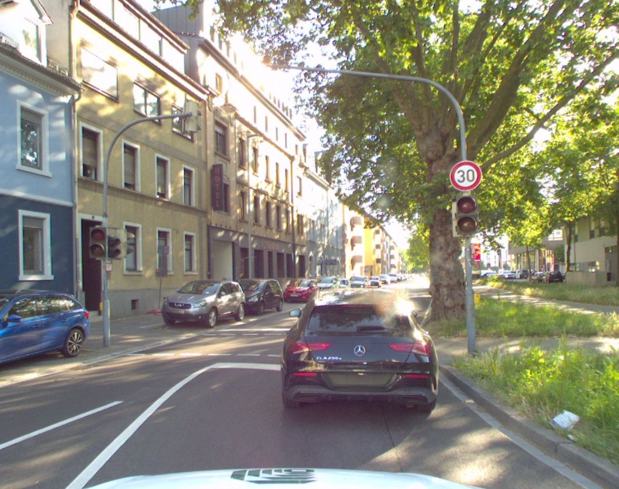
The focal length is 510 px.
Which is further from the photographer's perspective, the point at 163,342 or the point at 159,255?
the point at 159,255

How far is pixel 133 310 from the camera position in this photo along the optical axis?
2015 cm

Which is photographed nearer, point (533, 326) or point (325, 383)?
point (325, 383)

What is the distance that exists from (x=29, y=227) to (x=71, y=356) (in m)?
6.42

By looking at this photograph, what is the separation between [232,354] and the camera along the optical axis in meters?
10.5

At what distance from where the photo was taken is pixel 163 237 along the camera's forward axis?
2305cm

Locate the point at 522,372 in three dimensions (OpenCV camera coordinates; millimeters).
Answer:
(2804, 1702, 7029)

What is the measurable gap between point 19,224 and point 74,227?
2.25 m

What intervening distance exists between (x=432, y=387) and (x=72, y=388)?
18.3 ft

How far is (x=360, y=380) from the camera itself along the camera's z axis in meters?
5.15

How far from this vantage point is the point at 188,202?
2612 centimetres

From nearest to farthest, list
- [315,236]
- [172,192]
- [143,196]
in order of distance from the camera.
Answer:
[143,196], [172,192], [315,236]

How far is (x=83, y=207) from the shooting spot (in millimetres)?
17698

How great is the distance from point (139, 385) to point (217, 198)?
20824mm

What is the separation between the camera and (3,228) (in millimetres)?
14240

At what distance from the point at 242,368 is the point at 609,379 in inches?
209

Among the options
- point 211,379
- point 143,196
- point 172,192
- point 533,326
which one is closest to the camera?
point 211,379

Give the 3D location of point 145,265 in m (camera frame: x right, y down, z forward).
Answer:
(-7.16, 0.90, 21.33)

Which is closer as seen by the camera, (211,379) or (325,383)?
(325,383)

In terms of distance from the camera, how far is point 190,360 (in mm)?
9996

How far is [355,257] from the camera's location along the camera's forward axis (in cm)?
7401

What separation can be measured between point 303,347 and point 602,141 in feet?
52.0

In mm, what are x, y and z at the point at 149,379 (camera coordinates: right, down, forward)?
(-2642, 2172, 8010)
